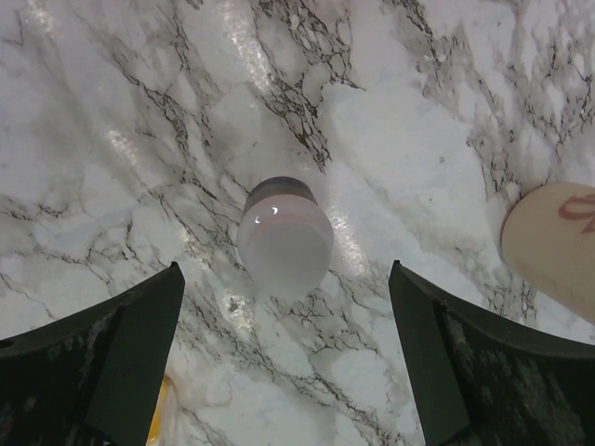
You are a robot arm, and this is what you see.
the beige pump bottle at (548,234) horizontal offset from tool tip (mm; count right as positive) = 159
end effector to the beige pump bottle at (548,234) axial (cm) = 5.6
